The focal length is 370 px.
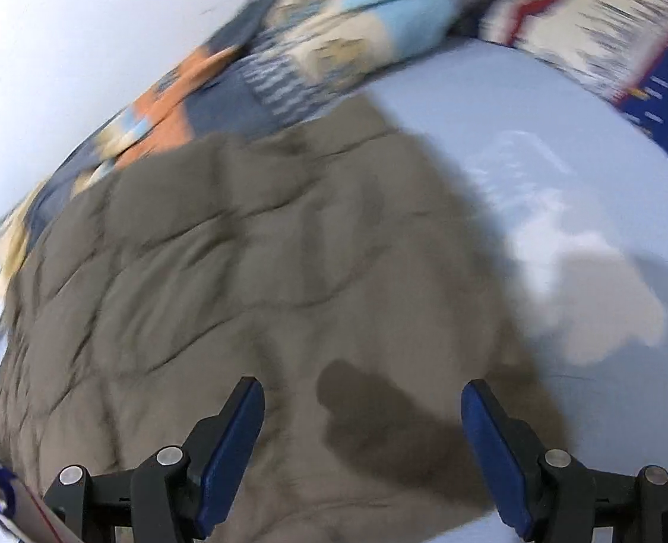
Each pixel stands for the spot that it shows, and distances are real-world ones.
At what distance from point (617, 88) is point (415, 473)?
16.84 inches

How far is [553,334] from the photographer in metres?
0.184

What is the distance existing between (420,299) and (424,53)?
48.6cm

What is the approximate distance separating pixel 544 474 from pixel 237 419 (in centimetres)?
7.7

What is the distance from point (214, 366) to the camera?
0.516 ft

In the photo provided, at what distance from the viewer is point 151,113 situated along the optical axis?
0.510 meters

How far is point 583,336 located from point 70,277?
344 millimetres

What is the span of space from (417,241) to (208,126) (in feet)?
1.292

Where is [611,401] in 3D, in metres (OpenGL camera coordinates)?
(0.149, -0.070, -0.146)

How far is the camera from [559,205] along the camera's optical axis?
23.3cm

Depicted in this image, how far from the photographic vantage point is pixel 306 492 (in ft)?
0.430

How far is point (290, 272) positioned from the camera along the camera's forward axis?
0.182m

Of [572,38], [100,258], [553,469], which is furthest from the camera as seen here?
[572,38]

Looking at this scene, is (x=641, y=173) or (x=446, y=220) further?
(x=641, y=173)

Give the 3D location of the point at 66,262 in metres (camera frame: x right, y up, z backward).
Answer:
(-0.203, 0.009, -0.221)

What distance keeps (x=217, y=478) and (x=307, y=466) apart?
76 millimetres

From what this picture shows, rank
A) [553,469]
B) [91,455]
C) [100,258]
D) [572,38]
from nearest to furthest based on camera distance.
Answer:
[553,469] → [91,455] → [100,258] → [572,38]

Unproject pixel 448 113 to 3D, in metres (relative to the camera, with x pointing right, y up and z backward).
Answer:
(0.122, 0.173, -0.357)

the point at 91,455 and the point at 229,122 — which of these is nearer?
the point at 91,455

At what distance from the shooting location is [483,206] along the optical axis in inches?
10.25

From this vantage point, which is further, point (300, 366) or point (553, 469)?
point (300, 366)

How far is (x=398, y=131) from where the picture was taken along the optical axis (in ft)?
0.751

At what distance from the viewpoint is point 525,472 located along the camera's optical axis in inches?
2.43
